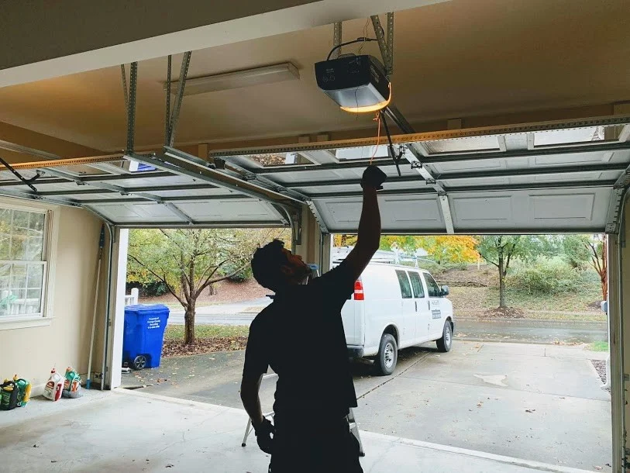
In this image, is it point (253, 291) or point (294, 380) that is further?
point (253, 291)

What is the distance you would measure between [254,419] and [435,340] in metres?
8.00

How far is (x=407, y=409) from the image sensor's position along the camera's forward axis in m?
6.02

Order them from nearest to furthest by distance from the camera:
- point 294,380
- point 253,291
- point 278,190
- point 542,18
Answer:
point 294,380, point 542,18, point 278,190, point 253,291

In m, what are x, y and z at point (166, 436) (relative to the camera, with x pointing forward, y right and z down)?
(4.79, -1.53, 2.07)

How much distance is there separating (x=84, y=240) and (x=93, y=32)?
17.3 ft

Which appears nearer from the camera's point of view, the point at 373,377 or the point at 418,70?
the point at 418,70

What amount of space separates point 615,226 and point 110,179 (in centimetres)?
464

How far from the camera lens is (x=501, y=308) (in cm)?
1767

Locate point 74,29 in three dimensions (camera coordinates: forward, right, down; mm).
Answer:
(2203, -1145, -981)

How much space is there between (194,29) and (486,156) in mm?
2124

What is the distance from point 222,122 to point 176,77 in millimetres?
1218

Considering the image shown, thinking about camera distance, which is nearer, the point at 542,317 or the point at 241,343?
the point at 241,343

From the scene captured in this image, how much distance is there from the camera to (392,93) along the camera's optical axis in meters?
3.98

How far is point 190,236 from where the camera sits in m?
9.62

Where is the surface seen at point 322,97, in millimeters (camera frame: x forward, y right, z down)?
(4105, 69, -1232)

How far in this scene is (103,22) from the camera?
2.12m

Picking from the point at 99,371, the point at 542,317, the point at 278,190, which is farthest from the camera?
the point at 542,317

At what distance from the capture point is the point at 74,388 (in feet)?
20.1

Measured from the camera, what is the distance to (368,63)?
81.2 inches

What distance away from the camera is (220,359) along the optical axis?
926 cm

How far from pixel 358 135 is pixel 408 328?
460cm

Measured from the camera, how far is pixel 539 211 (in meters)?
4.21
